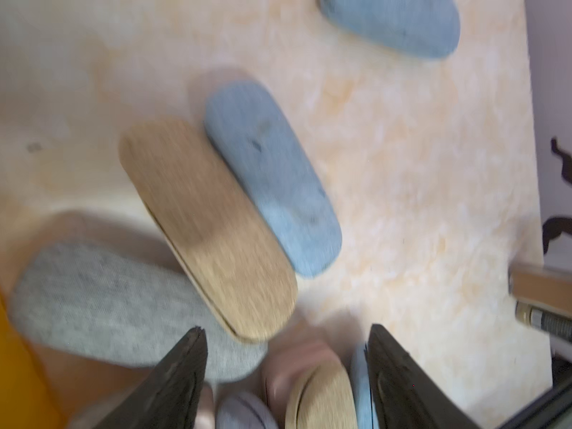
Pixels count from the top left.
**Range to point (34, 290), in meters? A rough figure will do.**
0.13 m

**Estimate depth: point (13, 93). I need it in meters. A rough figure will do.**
0.15 m

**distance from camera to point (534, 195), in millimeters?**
375 mm

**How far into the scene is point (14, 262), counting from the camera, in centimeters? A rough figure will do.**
16 cm

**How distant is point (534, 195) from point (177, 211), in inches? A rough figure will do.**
20 in

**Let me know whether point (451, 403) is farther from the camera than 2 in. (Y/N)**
Y

